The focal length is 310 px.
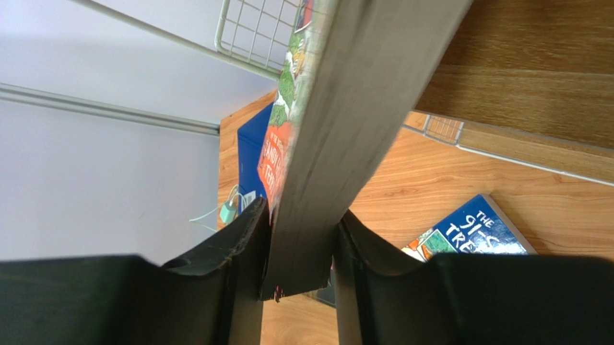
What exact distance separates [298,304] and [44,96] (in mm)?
773

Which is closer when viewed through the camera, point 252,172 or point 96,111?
point 252,172

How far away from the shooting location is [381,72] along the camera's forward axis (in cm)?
8.0

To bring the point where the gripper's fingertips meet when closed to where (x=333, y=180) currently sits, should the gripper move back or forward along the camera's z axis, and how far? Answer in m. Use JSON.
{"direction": "back", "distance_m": 0.048}

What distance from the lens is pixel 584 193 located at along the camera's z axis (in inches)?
11.19

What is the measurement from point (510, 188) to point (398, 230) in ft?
0.50

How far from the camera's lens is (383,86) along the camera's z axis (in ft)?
0.27

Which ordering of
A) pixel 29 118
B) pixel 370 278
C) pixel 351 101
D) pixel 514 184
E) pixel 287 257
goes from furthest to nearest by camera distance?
pixel 29 118, pixel 514 184, pixel 287 257, pixel 351 101, pixel 370 278

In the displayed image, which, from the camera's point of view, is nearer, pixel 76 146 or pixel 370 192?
pixel 370 192

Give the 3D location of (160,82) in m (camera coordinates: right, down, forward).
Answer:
(-0.331, -0.209, 0.718)

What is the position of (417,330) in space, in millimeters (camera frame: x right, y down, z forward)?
(16, 23, 44)

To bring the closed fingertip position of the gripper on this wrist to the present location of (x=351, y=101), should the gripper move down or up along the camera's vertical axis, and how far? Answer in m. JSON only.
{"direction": "up", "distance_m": 0.036}

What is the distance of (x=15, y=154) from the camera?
2.314 ft

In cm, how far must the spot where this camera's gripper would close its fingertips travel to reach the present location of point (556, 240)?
29.2

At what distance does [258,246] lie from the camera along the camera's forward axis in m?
0.10

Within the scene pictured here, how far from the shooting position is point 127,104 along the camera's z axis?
0.83 metres

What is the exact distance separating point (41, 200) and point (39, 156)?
105 mm

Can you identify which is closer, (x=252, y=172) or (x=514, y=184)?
(x=514, y=184)

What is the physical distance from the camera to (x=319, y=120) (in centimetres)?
8.6

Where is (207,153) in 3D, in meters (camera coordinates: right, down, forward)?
(-0.301, -0.058, 0.979)

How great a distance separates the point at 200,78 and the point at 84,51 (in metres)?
0.22

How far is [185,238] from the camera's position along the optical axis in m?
0.91

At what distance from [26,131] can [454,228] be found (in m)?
0.92

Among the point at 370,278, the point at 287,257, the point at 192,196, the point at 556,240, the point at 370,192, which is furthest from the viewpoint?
the point at 192,196

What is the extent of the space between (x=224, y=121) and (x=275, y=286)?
85.3 centimetres

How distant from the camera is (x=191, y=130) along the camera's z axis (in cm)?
95.7

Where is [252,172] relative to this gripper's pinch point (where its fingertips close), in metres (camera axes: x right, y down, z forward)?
(-0.122, -0.015, 0.603)
